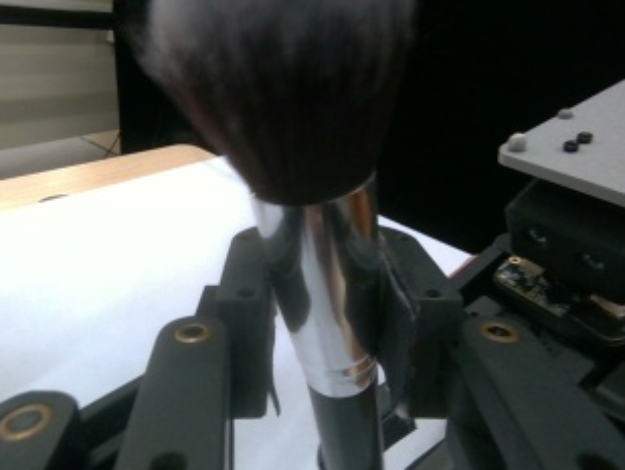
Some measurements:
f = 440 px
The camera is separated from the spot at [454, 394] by 7.3 cm.
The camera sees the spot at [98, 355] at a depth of 25.6 cm.
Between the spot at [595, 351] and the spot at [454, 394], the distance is 10.7 cm.
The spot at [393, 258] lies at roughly 9.1 cm from the camera.
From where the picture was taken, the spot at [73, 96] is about 149.1 cm away.
